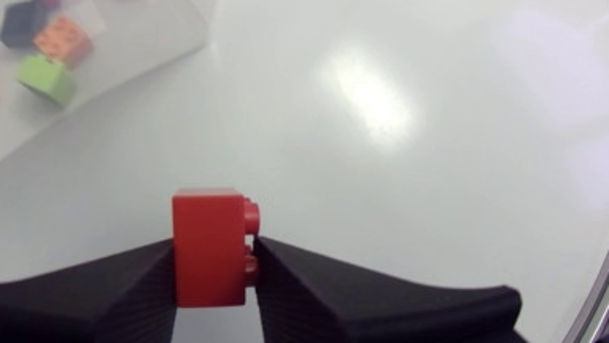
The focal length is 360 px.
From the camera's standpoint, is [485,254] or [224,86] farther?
[485,254]

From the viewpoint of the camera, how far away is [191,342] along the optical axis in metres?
0.207

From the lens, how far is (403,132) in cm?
26.7

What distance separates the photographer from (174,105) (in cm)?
22.9

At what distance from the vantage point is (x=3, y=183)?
0.189 meters

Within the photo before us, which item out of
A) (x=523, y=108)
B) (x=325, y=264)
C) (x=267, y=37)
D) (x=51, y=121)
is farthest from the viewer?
(x=523, y=108)

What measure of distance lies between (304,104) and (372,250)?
113 mm

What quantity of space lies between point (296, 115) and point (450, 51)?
0.532ft

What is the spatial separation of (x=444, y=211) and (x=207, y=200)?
22.3 centimetres

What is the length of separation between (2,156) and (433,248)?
0.324m

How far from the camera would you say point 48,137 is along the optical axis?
0.203 meters

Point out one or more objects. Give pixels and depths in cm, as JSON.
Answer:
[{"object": "red duplo brick", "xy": [212, 248], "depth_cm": 9.1}]

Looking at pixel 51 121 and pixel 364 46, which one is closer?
pixel 51 121

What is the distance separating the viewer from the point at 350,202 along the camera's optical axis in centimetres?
24.8

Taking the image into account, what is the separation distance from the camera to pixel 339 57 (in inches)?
10.43

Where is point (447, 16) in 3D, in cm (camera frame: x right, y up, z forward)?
(14.3, 14.0, 30.3)

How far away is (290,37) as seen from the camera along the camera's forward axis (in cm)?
25.8

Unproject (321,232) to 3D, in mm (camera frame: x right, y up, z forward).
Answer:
(12, -41, 239)
